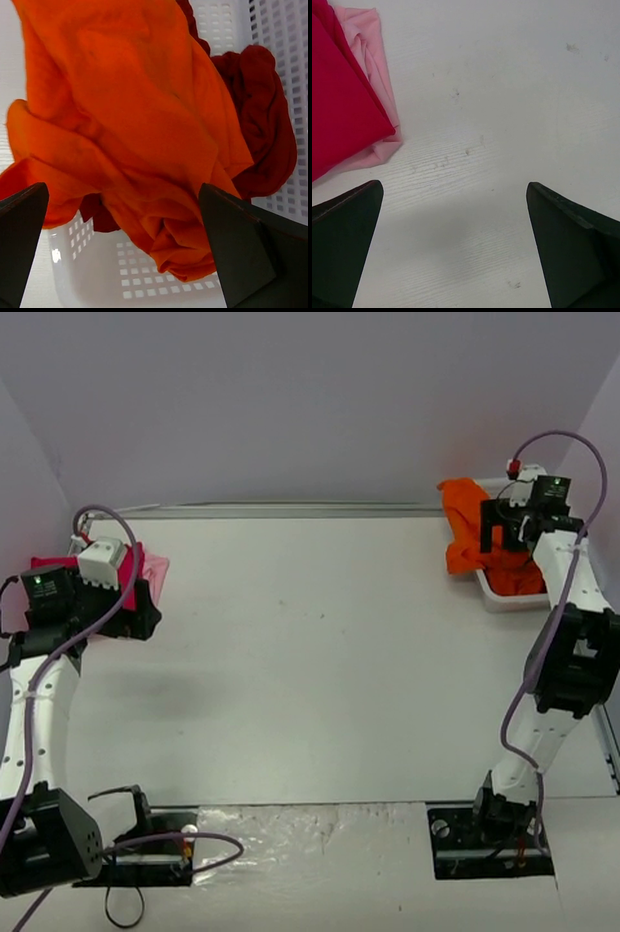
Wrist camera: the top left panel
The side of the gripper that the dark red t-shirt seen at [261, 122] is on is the right.
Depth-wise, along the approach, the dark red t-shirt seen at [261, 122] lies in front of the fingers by 10.8 cm.
